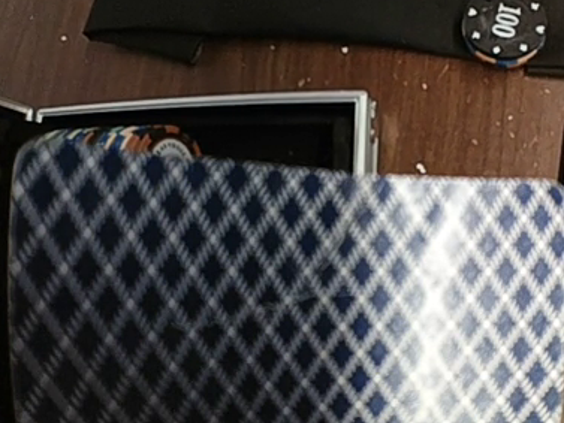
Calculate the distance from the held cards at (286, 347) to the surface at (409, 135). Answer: 7.7 inches
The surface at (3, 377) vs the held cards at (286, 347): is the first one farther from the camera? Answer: Yes
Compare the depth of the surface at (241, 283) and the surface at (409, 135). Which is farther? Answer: The surface at (409, 135)
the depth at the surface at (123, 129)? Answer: 9.7 inches
